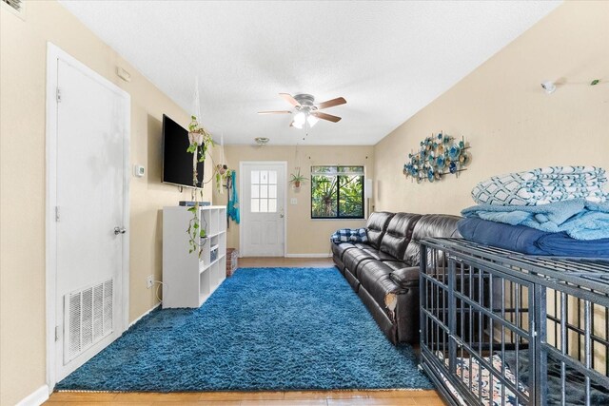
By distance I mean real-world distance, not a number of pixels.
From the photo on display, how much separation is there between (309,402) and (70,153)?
211 cm

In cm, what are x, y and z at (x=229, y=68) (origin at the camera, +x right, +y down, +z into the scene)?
(-66, -119, 254)

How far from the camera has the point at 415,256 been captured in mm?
2893

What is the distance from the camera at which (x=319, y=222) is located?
586cm

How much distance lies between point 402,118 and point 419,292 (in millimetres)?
2764

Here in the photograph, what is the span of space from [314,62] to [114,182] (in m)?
1.91

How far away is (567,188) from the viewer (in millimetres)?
1158

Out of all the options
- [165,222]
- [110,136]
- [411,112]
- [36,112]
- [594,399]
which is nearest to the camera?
[594,399]

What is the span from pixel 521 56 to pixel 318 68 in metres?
1.51

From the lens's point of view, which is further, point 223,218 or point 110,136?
point 223,218

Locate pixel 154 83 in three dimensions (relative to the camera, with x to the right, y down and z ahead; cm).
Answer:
(-152, -121, 290)

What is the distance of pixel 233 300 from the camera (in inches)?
124

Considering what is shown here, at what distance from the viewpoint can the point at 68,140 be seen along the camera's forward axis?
71.9 inches

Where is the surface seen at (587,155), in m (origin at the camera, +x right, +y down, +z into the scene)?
(1.58, -0.27, 1.60)

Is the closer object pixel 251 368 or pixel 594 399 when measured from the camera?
pixel 594 399

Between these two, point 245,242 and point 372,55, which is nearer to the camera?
point 372,55

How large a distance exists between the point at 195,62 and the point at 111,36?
0.59 m

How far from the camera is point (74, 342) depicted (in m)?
1.87

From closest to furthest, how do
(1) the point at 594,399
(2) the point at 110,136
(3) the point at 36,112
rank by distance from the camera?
(1) the point at 594,399 → (3) the point at 36,112 → (2) the point at 110,136

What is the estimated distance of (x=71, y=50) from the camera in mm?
1872

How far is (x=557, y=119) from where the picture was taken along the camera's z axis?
1775 millimetres

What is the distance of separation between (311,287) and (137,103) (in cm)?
275

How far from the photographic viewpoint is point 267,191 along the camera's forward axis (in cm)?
589
